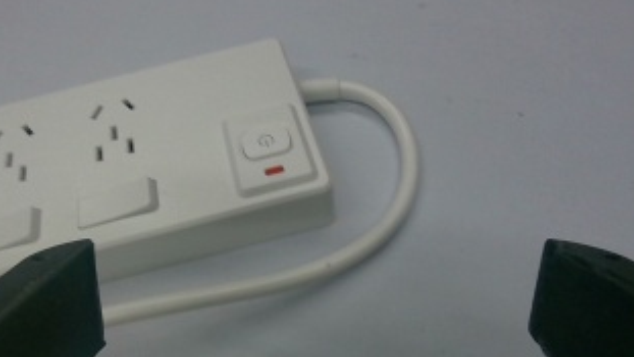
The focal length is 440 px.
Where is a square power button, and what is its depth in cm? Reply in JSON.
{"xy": [270, 151], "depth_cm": 16.3}
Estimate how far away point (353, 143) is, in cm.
19.5
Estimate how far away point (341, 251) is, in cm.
16.0
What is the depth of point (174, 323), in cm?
16.4
